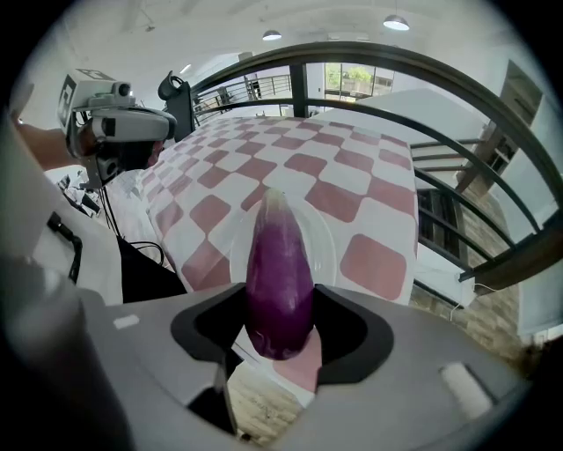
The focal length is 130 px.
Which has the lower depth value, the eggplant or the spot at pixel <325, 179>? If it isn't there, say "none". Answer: Checking the eggplant against the spot at pixel <325, 179>, the one with less depth is the eggplant.
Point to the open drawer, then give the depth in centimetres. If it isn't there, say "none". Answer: none
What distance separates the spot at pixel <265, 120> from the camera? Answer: The picture puts the spot at pixel <265, 120> at a depth of 49 centimetres.
